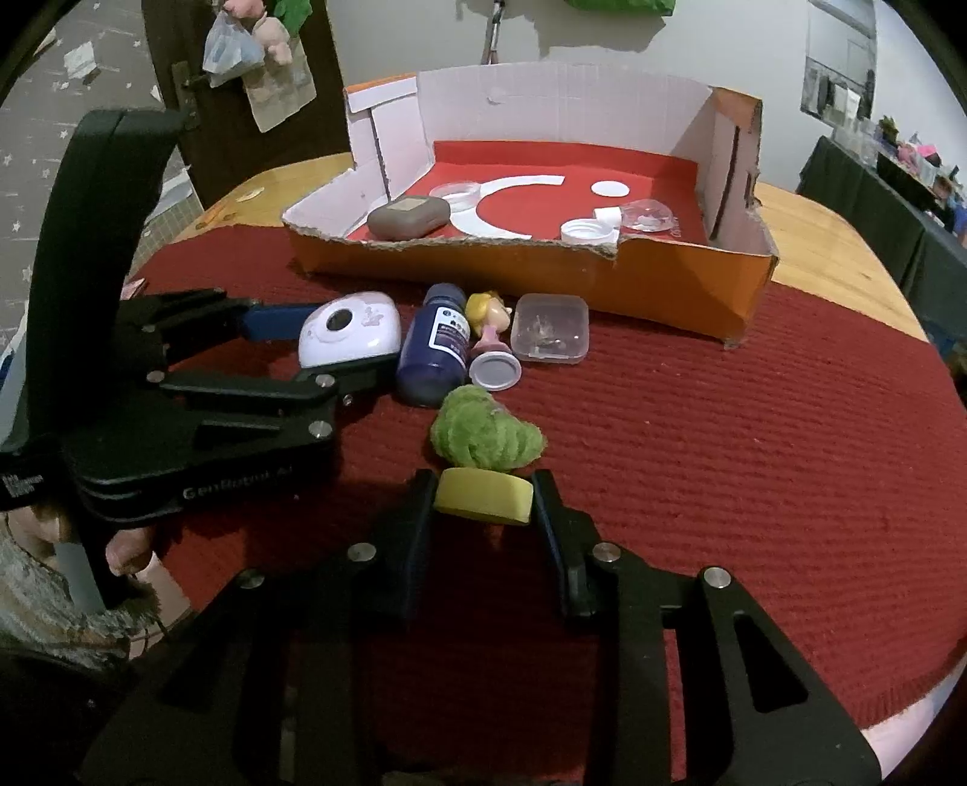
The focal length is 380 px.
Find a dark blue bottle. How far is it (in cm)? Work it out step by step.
Pixel: (437, 347)
Edge pixels: (403, 343), (469, 347)
Size in the image = √((469 - 403)² + (347 - 343)²) = 66 px
Actual size ≈ 2.6 cm
Depth = focal length · actual size / size in the image = 380 · 2.6 / 66 = 15.0 cm
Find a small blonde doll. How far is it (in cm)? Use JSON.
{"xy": [491, 320], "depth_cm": 16.2}
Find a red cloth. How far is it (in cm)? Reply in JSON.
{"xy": [756, 435], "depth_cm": 12.5}
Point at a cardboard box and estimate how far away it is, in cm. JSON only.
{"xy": [544, 269], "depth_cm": 14.8}
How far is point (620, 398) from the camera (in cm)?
14.6
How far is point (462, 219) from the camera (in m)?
0.25
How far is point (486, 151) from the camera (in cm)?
30.6
